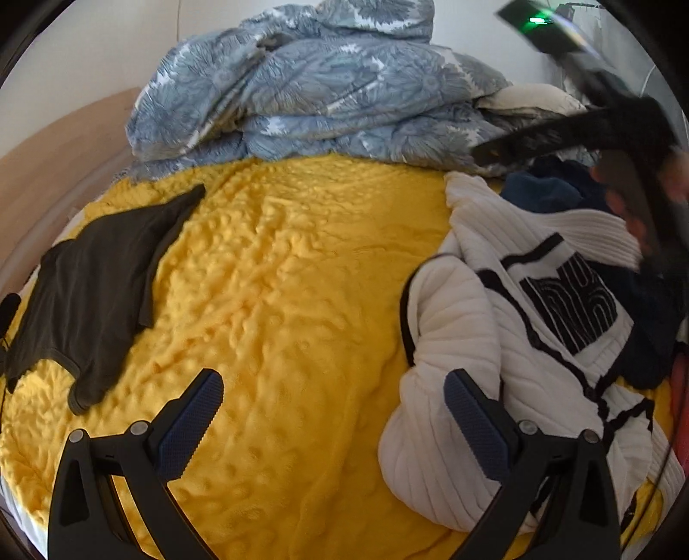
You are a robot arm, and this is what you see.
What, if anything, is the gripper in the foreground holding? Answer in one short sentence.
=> The gripper's jaws are open and not holding anything.
From the camera's point of view, which is nearer: pixel (337, 88) or the white ribbed sweater at (495, 328)?
=> white ribbed sweater at (495, 328)
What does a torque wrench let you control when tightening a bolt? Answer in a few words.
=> How much turning force is applied
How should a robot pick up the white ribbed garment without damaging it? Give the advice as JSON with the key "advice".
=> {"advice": "Pinch a thick fold of the fabric gently and lift slowly so it doesn't snag or stretch."}
How far is the yellow blanket at (280, 280) away from the white ribbed sweater at (495, 328)? I need it in millimeters.
=> 174
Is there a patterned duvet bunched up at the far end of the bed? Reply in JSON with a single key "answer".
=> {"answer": "yes"}
